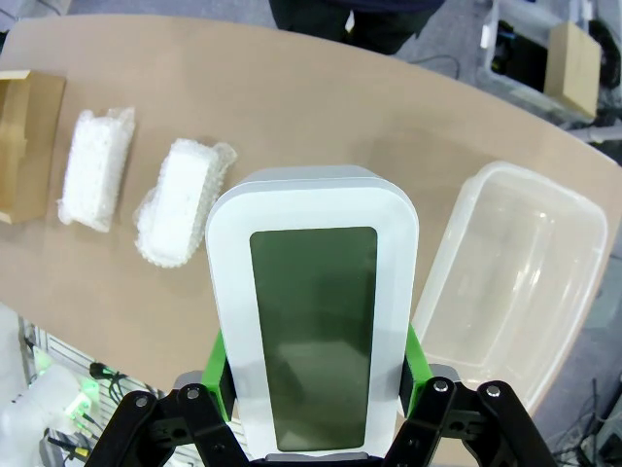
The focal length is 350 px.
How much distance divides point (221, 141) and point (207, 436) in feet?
1.401

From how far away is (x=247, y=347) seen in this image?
4.36 inches

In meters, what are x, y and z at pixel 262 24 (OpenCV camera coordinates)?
(-0.196, -0.864, 1.229)

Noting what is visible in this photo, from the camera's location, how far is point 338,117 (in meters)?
0.436

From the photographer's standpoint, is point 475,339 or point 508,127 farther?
point 475,339

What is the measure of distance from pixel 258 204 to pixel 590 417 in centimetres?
243.5

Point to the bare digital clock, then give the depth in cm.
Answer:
(313, 322), 10.8 cm

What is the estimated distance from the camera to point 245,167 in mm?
459

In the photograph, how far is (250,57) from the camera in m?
0.428

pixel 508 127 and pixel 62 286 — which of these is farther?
pixel 62 286

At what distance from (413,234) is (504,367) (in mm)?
491

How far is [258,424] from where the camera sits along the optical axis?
124 mm

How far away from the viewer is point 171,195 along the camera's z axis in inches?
15.31

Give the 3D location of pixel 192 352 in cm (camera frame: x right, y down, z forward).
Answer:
(-18.9, 17.8, 52.3)

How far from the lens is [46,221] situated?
0.501m

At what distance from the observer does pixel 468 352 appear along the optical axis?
0.481 meters

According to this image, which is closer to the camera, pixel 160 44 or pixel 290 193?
pixel 290 193

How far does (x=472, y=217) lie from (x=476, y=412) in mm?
407
